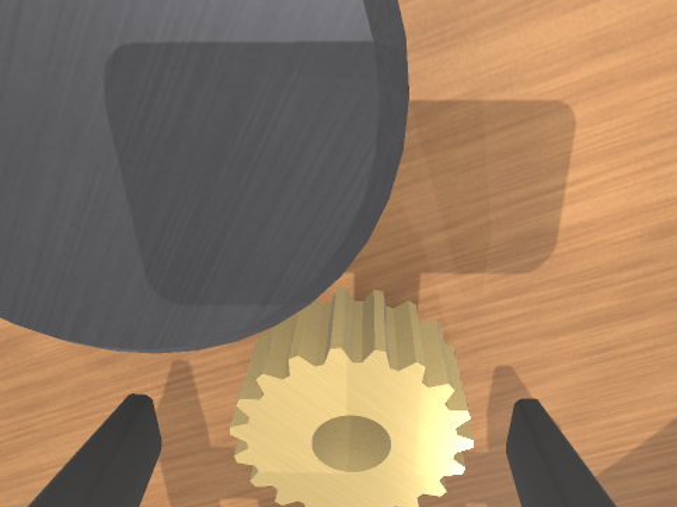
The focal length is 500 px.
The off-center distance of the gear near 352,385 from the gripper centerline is 4mm to the right.
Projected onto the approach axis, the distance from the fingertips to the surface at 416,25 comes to 20mm.
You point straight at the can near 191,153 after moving 17mm to the left and 63mm up.
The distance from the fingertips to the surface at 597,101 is 84mm.
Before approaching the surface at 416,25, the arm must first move 16mm to the right and 77mm up.
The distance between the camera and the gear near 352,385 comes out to 101mm.
